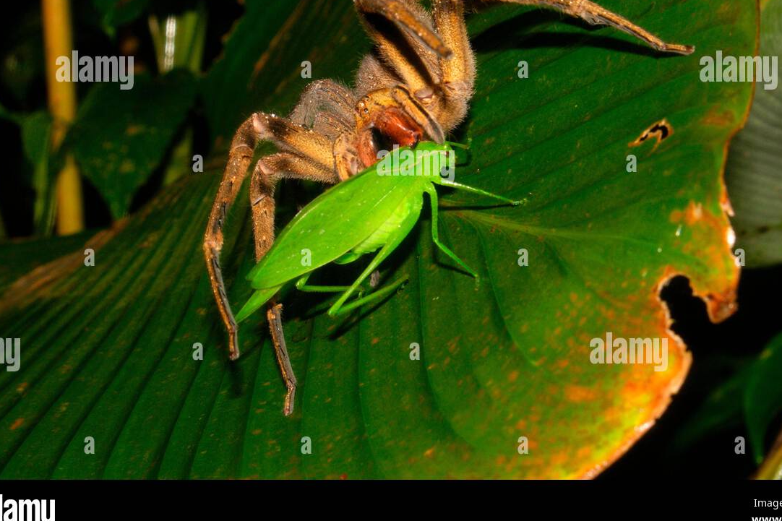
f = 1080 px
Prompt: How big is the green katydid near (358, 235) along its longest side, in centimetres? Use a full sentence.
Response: The longest side of the green katydid near (358, 235) is approximately 5.1 centimetres.

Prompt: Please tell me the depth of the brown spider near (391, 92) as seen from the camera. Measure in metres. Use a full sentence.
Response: Relative to the camera, the brown spider near (391, 92) sits at a depth of 0.235 metres.

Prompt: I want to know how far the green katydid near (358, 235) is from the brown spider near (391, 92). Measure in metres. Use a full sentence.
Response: The brown spider near (391, 92) lies at a distance from the green katydid near (358, 235) of about 0.046 metres.

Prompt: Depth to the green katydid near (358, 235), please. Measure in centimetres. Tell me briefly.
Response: The green katydid near (358, 235) sits 20.1 centimetres from the camera.

